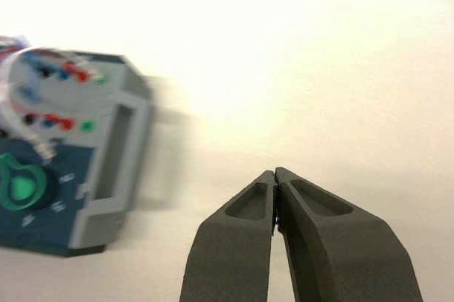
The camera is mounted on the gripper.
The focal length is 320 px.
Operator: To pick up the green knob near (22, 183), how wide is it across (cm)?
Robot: The span of the green knob near (22, 183) from edge to edge is 4.5 cm.
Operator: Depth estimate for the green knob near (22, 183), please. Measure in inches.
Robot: The z-distance from the camera to the green knob near (22, 183) is 12.1 in.
